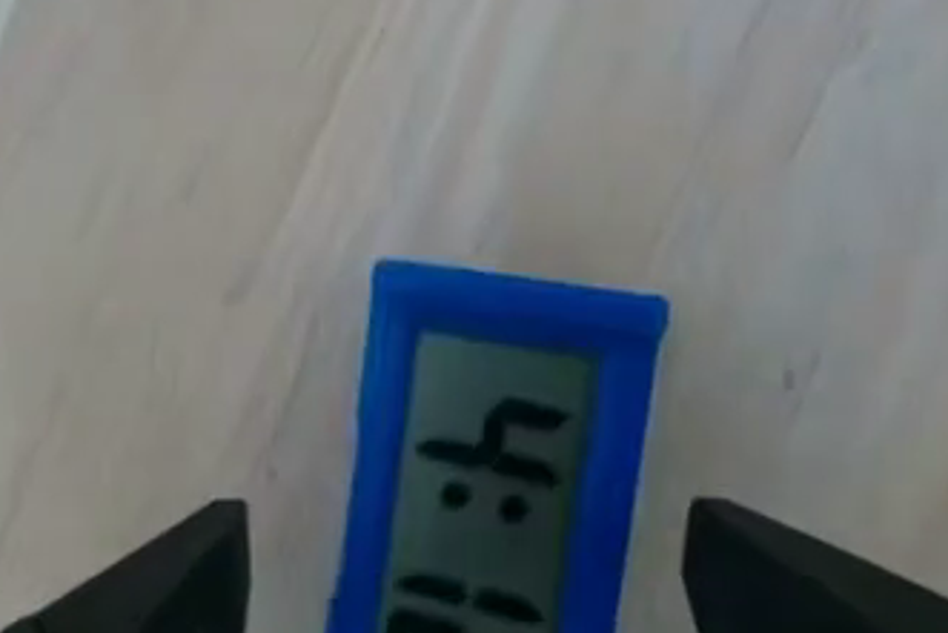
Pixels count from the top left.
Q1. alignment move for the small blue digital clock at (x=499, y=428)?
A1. Right: 0.4 cm; up: 1.3 cm

